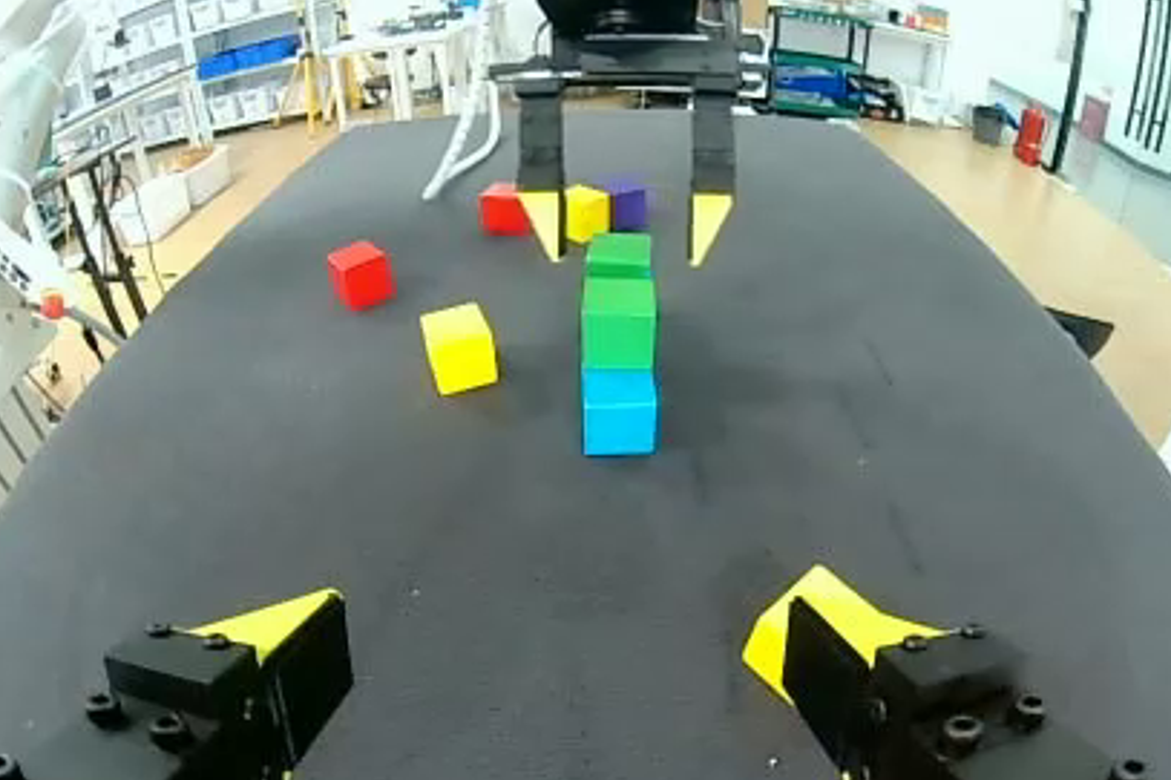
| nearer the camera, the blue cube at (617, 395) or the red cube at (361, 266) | blue cube |
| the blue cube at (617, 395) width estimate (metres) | 0.030 |
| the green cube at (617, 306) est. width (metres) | 0.029 |
